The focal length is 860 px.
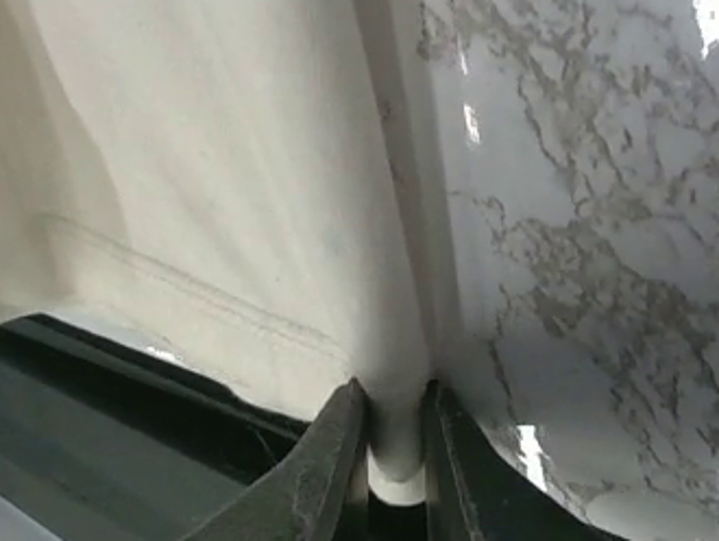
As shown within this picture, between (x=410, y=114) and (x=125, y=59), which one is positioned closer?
(x=410, y=114)

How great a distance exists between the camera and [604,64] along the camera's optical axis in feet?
0.307

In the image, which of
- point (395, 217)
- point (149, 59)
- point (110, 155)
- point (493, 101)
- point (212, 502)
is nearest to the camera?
point (493, 101)

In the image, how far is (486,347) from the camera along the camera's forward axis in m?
0.133

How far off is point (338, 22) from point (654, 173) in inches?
1.85

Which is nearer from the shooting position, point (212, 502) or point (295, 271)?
point (295, 271)

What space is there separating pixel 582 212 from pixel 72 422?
0.237 m

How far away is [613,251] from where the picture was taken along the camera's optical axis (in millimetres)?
107

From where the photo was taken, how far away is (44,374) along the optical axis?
30.0cm

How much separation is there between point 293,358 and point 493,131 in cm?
7.9

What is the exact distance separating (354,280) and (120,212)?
0.077 m

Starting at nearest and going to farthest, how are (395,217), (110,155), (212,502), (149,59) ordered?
1. (395,217)
2. (149,59)
3. (110,155)
4. (212,502)

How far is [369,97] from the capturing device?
121 mm

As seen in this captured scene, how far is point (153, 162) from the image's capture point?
0.562 feet

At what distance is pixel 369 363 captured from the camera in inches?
5.69

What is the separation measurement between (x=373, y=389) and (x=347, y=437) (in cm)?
3.2

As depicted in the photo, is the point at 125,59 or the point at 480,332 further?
the point at 125,59

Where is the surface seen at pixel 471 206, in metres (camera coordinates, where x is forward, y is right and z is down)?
(0.119, 0.016, -0.009)

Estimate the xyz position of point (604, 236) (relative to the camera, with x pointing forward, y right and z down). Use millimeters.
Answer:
(106, 31, -4)

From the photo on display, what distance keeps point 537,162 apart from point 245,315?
8.8cm

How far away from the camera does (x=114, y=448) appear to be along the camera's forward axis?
0.284m

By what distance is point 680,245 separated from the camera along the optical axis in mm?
99

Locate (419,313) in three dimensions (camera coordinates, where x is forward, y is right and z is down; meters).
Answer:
(0.140, 0.010, 0.007)
